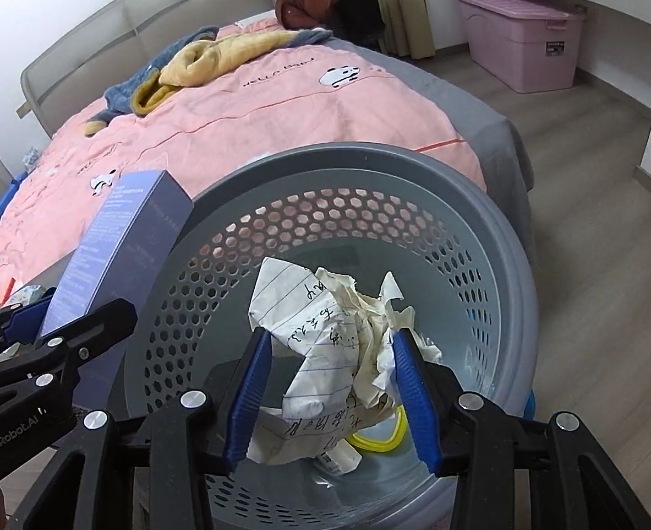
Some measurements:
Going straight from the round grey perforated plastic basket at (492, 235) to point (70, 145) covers one hundred sixty-five centimetres.
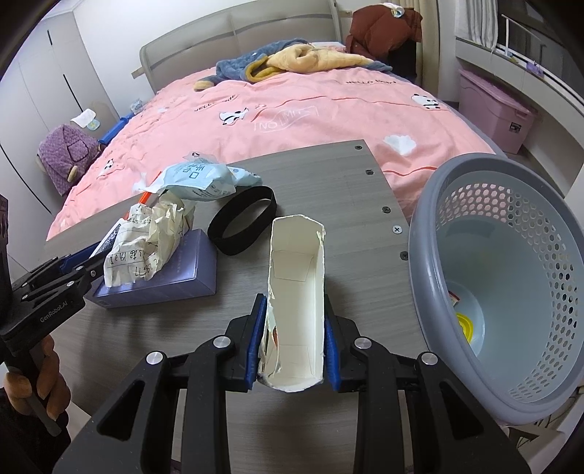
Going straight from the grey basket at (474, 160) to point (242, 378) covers twenty-six centimetres.
